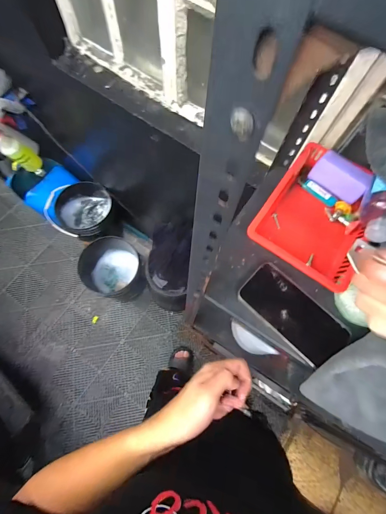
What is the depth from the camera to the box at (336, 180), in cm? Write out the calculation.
Edges: (316, 161), (365, 193)
Actual size across the line of sight ≈ 10.1 cm
Size in the image = √((365 − 316)² + (193 − 161)²) = 59 px
Focal length ≈ 250 px
Depth = focal length × actual size / size in the image = 250 × 10.1 / 59 = 42.8 cm
